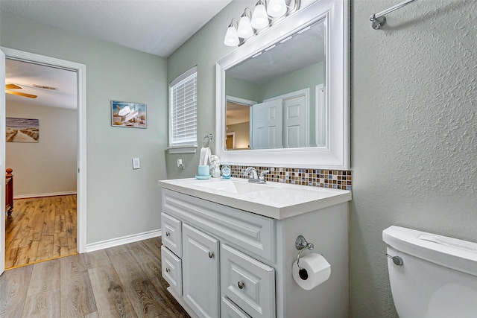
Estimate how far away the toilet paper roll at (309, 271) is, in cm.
86.4
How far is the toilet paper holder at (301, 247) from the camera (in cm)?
90.5
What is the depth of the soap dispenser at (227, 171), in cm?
186.1
